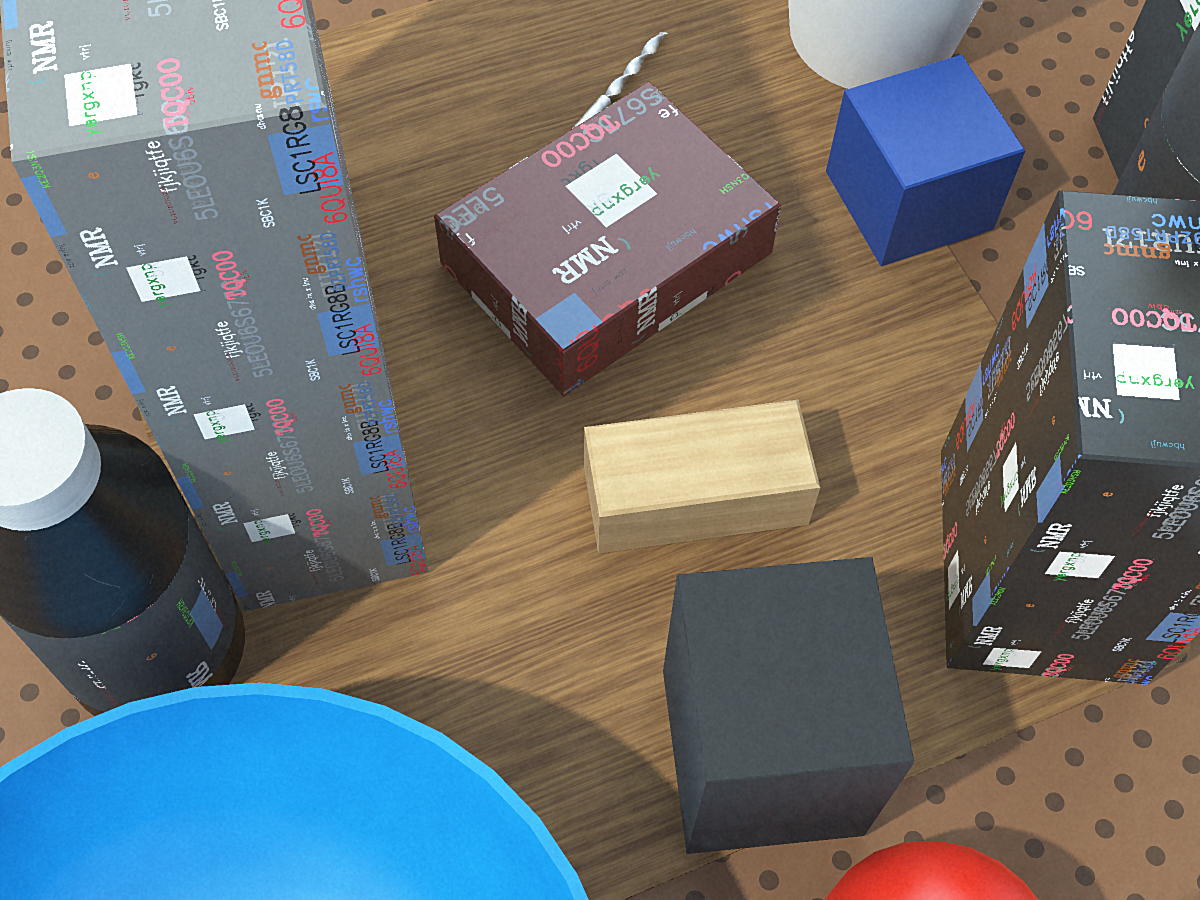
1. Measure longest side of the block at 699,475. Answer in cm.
6.8
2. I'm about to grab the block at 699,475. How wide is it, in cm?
3.8
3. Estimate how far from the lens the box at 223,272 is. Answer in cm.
31.0
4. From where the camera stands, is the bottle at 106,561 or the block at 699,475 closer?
bottle
